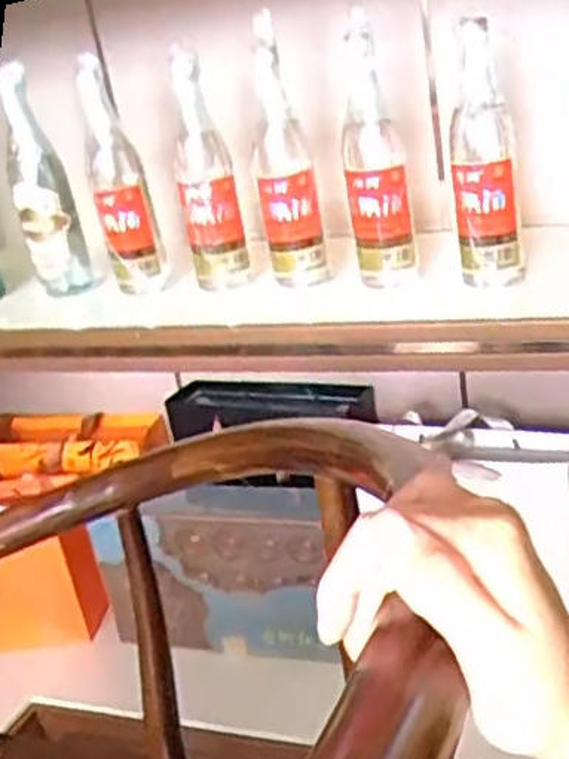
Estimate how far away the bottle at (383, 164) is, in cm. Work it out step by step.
Edge pixels: (354, 7), (389, 286)
Physical size ~ 29.7 cm
Size in the image = sqrt((389 - 354)**2 + (286 - 7)**2) = 281 px
Focal length ~ 880 px
Distance = focal length * physical size / size in the image = 880 * 29.7 / 281 = 93.0 cm
